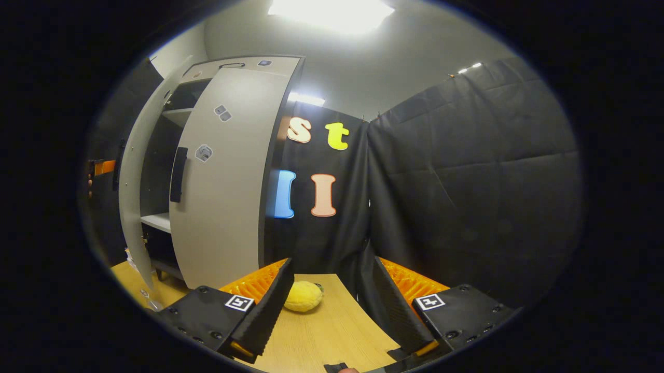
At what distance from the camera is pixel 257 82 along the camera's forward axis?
0.41m

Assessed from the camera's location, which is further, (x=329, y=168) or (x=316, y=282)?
(x=329, y=168)

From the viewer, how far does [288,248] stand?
3.145ft

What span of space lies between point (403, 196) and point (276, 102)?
0.79m

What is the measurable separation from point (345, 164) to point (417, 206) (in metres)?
0.60

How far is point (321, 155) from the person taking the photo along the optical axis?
3.523 ft

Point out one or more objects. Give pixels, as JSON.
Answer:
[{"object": "wooden table", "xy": [332, 331]}]

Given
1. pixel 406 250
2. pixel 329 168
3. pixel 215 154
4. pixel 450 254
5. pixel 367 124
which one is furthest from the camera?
pixel 367 124

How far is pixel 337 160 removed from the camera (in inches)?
44.09

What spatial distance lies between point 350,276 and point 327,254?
0.26m

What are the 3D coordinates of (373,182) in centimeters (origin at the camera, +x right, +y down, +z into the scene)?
(27.7, -6.0, 110.4)

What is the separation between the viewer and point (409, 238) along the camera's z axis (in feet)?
2.53

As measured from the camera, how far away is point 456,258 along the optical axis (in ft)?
1.61

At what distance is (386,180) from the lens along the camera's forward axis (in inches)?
39.58

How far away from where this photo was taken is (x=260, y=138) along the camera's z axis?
415 mm

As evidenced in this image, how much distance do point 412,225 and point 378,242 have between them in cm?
28.6

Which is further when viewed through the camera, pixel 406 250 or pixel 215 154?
pixel 406 250

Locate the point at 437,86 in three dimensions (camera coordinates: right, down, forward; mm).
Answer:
(625, -701, 650)
